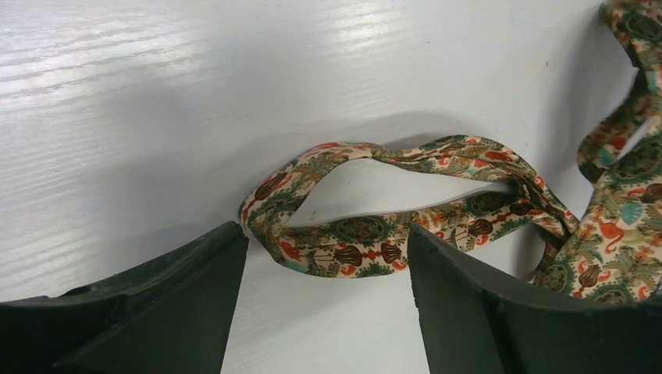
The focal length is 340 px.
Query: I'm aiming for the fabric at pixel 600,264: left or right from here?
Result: right
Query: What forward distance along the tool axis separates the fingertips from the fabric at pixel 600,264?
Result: 0.028 m
